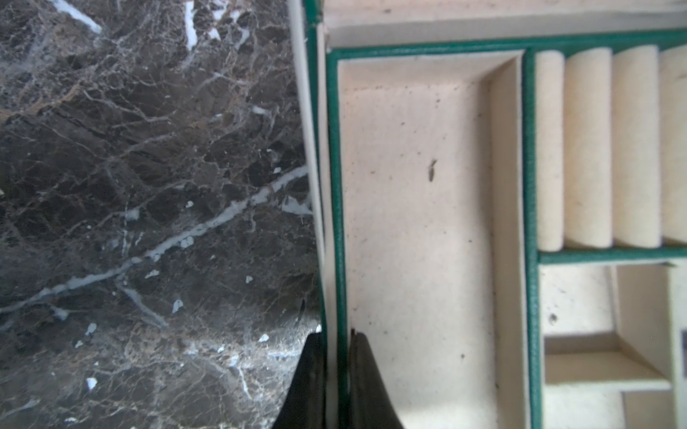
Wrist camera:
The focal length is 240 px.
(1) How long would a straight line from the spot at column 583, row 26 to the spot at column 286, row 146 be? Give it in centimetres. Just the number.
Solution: 13.1
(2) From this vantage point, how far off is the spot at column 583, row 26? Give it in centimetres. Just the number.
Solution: 8.3
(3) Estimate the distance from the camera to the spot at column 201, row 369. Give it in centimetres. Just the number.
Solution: 14.3
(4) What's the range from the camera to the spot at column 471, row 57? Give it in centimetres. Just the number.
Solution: 8.8
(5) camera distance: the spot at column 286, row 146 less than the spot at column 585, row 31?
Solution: No.
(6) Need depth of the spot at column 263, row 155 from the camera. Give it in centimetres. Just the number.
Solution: 14.0
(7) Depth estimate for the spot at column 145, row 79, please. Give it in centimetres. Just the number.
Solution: 14.0
